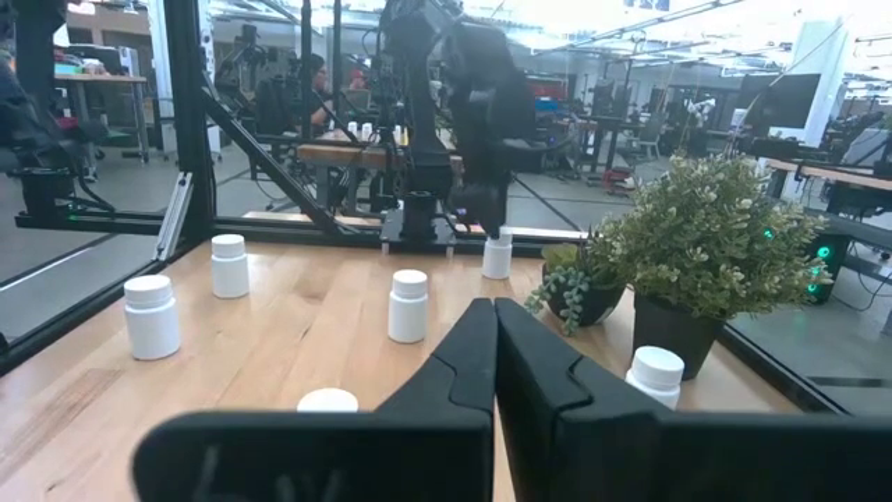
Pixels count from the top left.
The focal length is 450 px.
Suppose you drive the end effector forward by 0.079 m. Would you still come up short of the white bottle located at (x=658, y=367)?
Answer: yes
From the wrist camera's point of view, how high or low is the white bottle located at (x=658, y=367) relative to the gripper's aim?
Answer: down 0.148 m
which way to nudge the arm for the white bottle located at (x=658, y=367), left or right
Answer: right
